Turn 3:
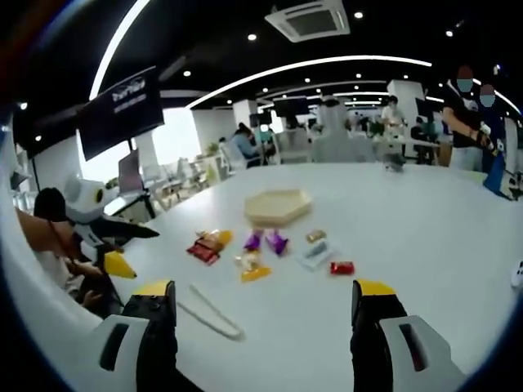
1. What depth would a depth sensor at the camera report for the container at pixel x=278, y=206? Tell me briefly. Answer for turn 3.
It's roughly 55.0 centimetres from the lens.
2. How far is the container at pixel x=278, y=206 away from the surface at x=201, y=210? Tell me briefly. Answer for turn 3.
Somewhere around 32.3 centimetres.
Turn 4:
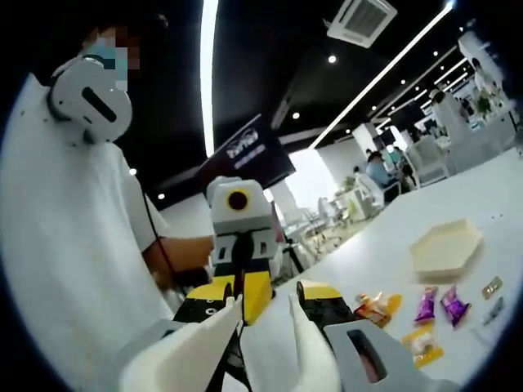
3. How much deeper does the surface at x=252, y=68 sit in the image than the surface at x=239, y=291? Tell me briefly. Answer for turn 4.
The surface at x=252, y=68 sits 181.0 centimetres further back.
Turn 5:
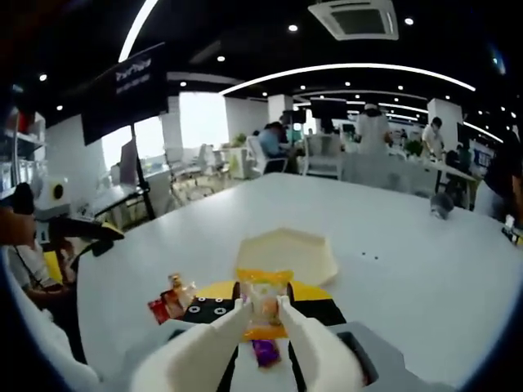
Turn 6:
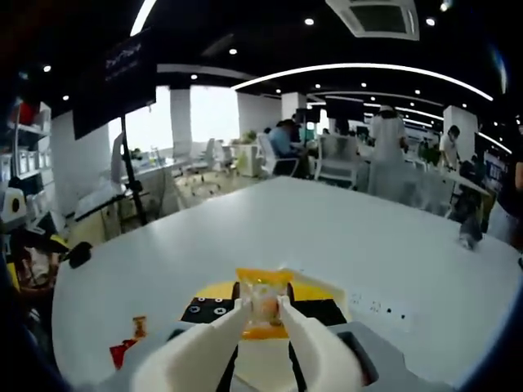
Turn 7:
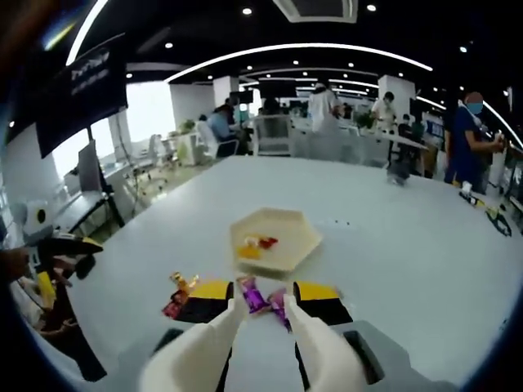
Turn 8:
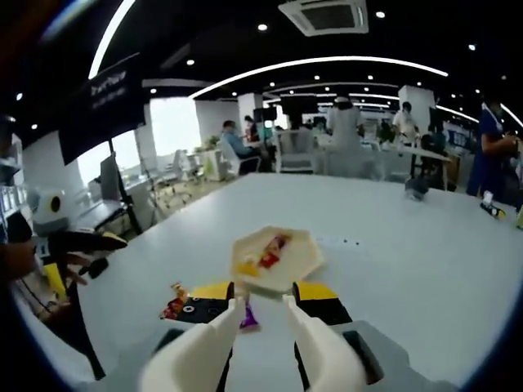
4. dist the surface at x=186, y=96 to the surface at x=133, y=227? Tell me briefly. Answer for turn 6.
I'd say 378.5 centimetres.
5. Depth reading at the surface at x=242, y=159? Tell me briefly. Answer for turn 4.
I'd say 90.1 centimetres.
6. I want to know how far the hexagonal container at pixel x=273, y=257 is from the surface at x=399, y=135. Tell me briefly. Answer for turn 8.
Roughly 331.6 centimetres.
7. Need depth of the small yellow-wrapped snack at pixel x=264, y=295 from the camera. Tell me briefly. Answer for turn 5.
The small yellow-wrapped snack at pixel x=264, y=295 sits about 11.2 centimetres away.
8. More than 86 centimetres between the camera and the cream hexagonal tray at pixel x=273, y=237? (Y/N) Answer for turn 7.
N
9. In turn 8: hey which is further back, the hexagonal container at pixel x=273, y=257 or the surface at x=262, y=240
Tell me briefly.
Looks like the surface at x=262, y=240.
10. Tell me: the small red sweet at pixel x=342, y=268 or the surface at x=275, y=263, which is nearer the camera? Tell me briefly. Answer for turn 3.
The closer one is the small red sweet at pixel x=342, y=268.
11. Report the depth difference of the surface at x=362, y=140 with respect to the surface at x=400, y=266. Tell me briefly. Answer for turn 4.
By about 487.4 centimetres.
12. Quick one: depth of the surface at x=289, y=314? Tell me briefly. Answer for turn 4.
Depth: 40.6 centimetres.
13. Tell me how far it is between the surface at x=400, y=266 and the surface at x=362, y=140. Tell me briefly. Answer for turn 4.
roughly 626.7 centimetres
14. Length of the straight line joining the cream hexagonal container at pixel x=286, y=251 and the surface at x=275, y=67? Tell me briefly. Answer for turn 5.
They're about 470.1 centimetres apart.
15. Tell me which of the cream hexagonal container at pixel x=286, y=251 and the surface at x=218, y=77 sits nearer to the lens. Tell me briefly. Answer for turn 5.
The cream hexagonal container at pixel x=286, y=251 is closer to the camera.
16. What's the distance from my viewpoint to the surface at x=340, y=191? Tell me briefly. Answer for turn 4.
Roughly 423.4 centimetres from the viewpoint.
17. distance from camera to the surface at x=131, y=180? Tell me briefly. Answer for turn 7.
Depth: 311.7 centimetres.
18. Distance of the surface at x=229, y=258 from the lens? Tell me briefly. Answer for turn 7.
That's 36.9 centimetres.
